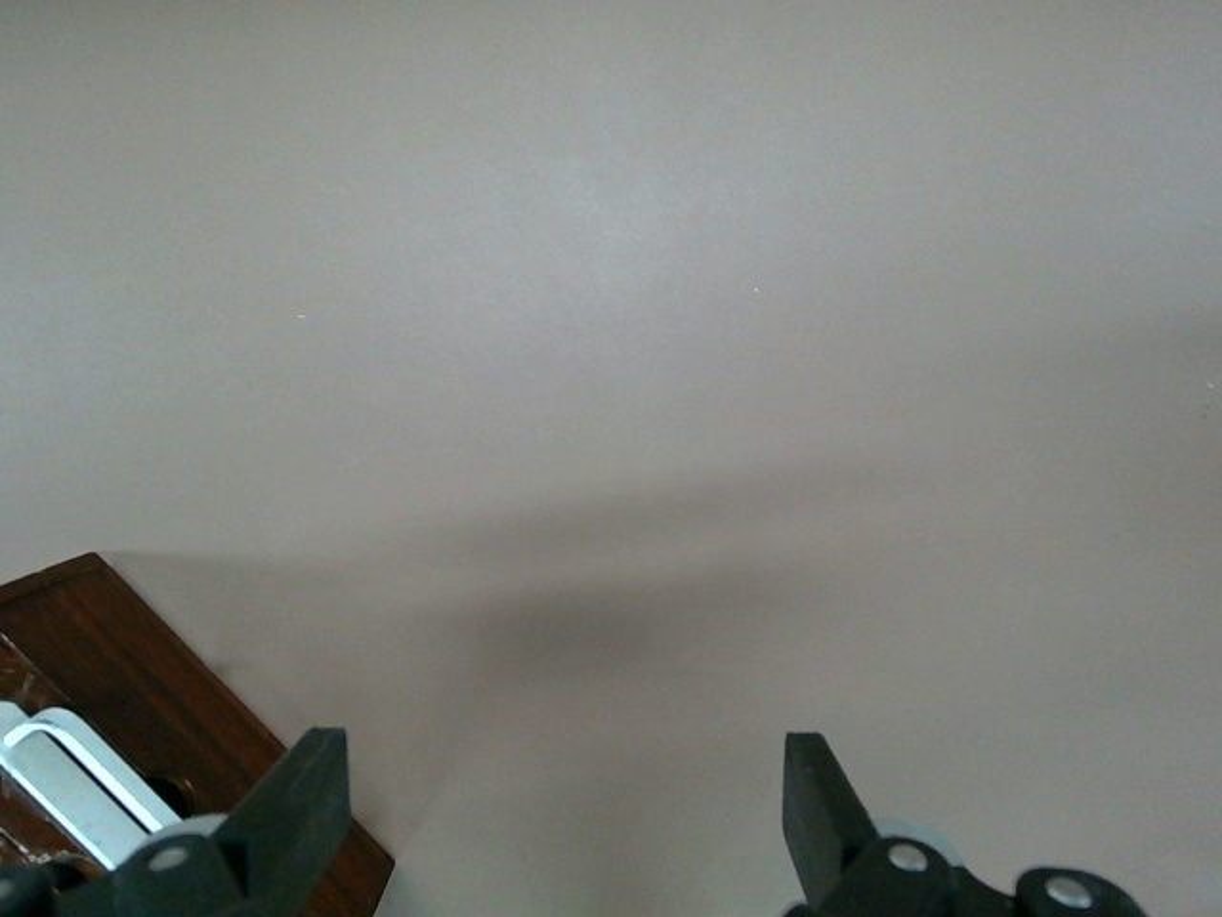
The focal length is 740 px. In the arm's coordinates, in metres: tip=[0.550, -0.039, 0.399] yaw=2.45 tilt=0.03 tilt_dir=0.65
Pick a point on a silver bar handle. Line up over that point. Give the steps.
Silver bar handle: pixel (77, 776)
Where the gripper would land: (601, 433)
Error right in the picture ≈ -0.307 m
Error up in the picture ≈ -0.176 m
Picture right, in the arm's axes = (cos(yaw), sin(yaw)) = (cos(2.45), sin(2.45)) = (-0.770, 0.638)
Picture up, in the arm's axes = (-sin(yaw), cos(yaw)) = (-0.638, -0.770)
Move = error right × picture right + error up × picture up = -0.307 × (-0.770, 0.638) + (-0.176) × (-0.638, -0.770) = (0.349, -0.060) m
Target = tip + move = (0.550, -0.039) + (0.349, -0.060) = (0.899, -0.099) m
Length of the move = √(0.349² + (-0.060)²) = 0.354 m
Lined up to begin with (within 0.02 m)? 0.354 ≥ 0.02, so no
